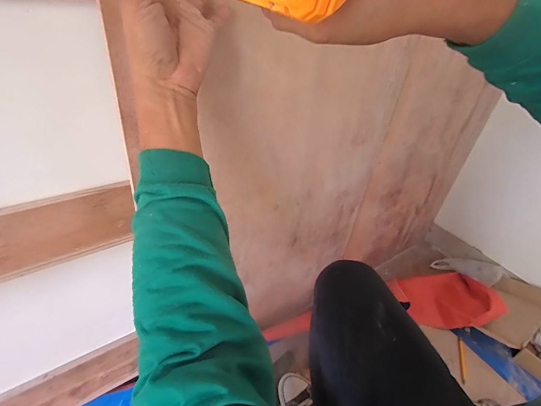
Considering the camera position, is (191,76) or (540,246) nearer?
(191,76)

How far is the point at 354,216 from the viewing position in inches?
36.89

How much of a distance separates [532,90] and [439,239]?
1.288 meters

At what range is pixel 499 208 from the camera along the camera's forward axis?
1.097 m

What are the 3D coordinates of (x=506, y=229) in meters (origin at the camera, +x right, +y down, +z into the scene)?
(0.843, 0.095, 1.120)

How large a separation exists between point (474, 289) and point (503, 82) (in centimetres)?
112.1

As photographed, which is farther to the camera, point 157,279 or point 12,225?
point 12,225

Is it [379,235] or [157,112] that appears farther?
[379,235]

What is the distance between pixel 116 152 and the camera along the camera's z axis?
19.87 inches

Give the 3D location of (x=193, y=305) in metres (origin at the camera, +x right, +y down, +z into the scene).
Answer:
(-0.067, 0.088, 0.271)

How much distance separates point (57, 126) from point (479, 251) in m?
1.471

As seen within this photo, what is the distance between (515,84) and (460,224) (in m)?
1.203

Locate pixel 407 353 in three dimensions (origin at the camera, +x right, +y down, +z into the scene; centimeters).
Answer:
(22.0, 24.1, 50.2)

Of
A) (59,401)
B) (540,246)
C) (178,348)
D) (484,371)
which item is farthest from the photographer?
(540,246)

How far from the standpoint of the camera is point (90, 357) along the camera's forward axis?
70.3 centimetres

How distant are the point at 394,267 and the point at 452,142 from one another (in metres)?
0.528

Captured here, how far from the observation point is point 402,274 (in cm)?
126.7

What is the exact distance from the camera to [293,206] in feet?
2.381

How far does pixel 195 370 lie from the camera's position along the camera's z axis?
0.764 ft

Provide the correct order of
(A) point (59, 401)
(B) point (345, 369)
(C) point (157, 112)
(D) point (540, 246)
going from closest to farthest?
(C) point (157, 112)
(B) point (345, 369)
(A) point (59, 401)
(D) point (540, 246)

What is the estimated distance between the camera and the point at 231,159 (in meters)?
0.537

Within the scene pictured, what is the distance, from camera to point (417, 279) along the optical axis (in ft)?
3.987

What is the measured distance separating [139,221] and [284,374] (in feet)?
2.439
